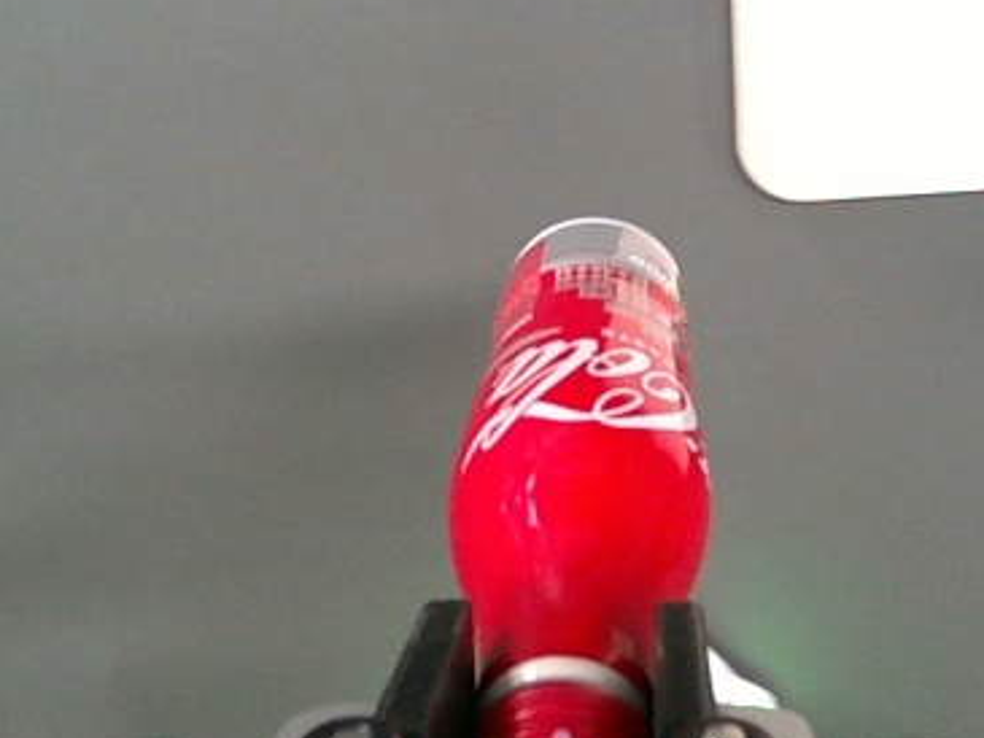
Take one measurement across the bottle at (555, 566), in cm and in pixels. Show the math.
Physical size ≈ 4.1 cm
Edges: (456, 566), (699, 566)
Size in the image = 699 − 456 = 243 px
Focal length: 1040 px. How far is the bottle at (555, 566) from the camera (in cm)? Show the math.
Distance = focal length × physical size ÷ size in the image = 1040 × 4.1 ÷ 243 = 17.5 cm
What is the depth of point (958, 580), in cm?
65.4
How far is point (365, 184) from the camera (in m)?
0.57
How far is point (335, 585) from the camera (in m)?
0.66
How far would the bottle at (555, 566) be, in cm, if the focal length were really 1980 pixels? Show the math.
Distance = focal length × physical size ÷ size in the image = 1980 × 4.1 ÷ 243 = 33.4 cm
